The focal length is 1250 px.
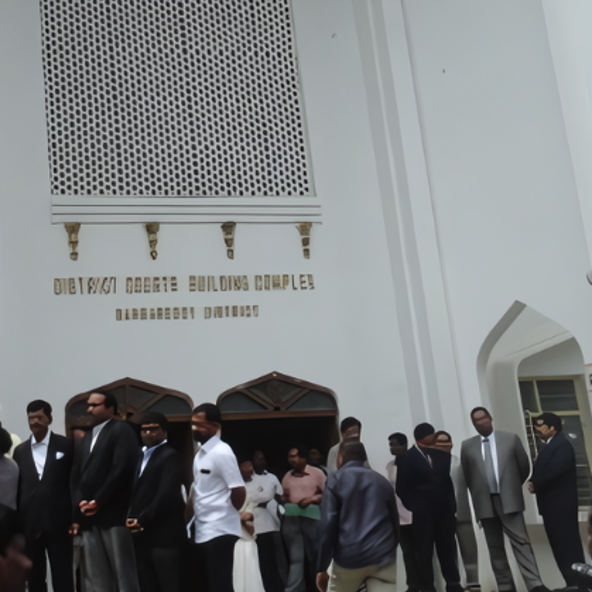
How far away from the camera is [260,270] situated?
12.5 meters

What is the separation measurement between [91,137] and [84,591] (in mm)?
5280

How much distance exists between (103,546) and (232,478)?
2.88 feet

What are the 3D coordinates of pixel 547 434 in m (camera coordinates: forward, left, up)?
(9.89, -1.86, -1.02)

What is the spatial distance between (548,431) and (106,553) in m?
4.09

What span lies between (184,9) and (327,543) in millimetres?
7842

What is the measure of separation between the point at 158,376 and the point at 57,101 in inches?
113

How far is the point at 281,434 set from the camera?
1234 cm

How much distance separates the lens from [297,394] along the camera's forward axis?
12373 millimetres

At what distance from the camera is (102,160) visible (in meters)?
12.1

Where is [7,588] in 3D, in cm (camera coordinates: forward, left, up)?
(244, 56, -57)

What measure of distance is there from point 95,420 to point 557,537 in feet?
13.9

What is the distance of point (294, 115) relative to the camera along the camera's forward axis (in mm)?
13095

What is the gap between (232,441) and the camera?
39.8ft

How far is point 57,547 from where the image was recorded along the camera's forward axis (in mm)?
7072

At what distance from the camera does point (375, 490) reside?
612 centimetres

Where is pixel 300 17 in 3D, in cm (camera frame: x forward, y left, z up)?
(1337, -5, 300)

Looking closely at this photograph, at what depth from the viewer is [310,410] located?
12366mm
